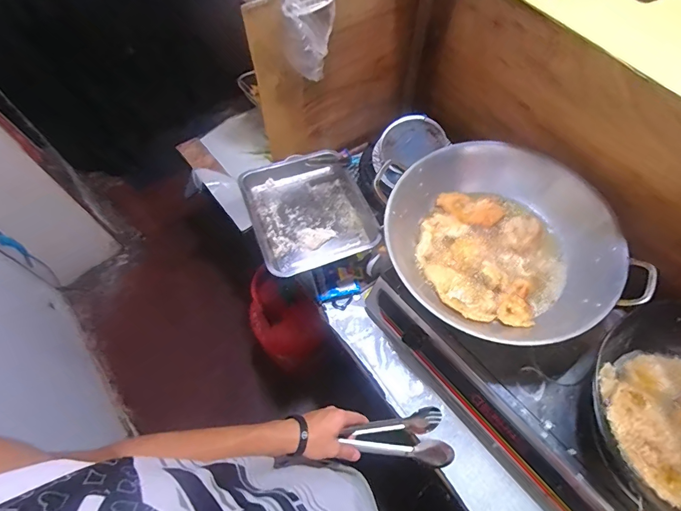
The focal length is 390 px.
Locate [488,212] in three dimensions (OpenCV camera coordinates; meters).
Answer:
(0.321, -0.092, 0.817)

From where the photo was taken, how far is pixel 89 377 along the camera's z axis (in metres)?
1.444

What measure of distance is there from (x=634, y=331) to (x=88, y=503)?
0.807 m

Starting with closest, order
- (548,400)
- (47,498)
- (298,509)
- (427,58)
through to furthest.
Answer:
(47,498), (298,509), (548,400), (427,58)

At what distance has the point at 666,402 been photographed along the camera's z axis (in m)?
0.626

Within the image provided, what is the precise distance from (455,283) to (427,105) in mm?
540

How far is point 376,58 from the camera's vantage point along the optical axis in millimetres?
922

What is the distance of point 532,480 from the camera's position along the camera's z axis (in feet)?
2.238

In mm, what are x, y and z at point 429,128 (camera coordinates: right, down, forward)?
(229, -324, 974)

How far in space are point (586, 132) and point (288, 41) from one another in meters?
0.627

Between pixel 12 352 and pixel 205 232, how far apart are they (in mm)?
822

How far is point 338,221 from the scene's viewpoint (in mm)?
903

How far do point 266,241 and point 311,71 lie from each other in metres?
0.364

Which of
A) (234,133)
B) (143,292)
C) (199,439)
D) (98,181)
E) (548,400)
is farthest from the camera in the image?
(98,181)

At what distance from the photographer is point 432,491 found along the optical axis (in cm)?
128.3

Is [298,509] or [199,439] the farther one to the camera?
[199,439]

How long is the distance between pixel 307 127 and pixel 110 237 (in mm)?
1240

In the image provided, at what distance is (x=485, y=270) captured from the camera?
0.751 m

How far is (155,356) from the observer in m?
1.757

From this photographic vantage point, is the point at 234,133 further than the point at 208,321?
No

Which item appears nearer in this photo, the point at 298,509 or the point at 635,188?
the point at 298,509

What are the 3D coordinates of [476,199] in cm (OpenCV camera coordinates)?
(30.1, -12.4, 83.8)

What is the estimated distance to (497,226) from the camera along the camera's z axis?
0.799 m
